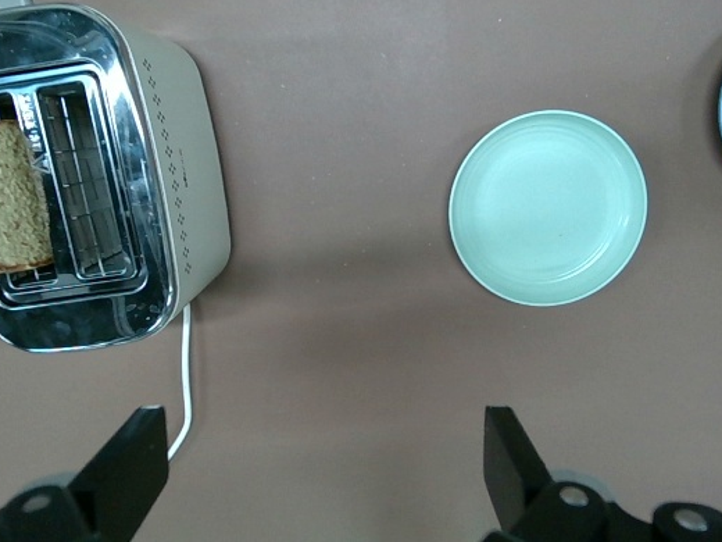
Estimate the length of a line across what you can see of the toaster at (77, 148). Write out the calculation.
True size ≈ 24.5 cm
Opposite edges: (38, 4), (131, 340)
Apparent size = √((131 − 38)² + (340 − 4)²) = 349 px
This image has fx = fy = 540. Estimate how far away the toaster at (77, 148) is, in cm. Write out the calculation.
Distance = focal length × true size ÷ apparent size = 540 × 24.5 ÷ 349 = 37.9 cm
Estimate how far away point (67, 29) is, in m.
0.362
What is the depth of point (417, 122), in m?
0.549
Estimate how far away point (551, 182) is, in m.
0.551
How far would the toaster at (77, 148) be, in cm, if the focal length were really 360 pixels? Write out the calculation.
Distance = focal length × true size ÷ apparent size = 360 × 24.5 ÷ 349 = 25.3 cm
